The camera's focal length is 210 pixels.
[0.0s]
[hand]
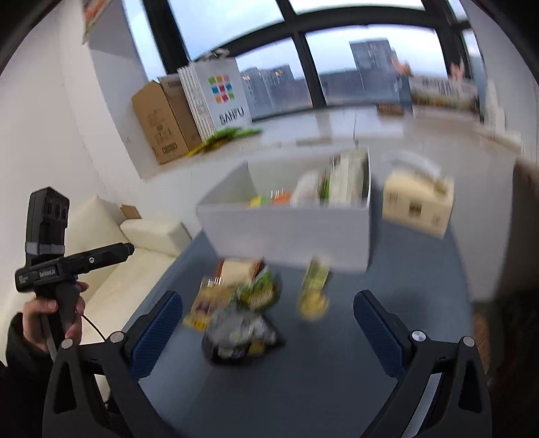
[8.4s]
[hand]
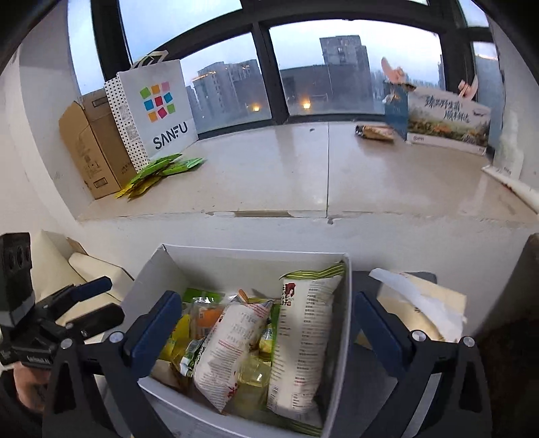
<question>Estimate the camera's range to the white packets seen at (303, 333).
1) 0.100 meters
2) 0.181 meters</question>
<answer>2</answer>
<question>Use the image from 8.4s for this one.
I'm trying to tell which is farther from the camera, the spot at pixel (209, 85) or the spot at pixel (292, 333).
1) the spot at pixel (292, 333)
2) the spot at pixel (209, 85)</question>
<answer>2</answer>
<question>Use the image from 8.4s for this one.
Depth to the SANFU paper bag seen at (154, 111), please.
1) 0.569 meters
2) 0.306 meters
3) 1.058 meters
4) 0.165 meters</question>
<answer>1</answer>
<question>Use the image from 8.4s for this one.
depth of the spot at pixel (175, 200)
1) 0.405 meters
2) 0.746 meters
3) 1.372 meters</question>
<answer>1</answer>
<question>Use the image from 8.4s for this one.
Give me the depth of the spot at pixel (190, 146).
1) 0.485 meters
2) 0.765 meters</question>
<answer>2</answer>
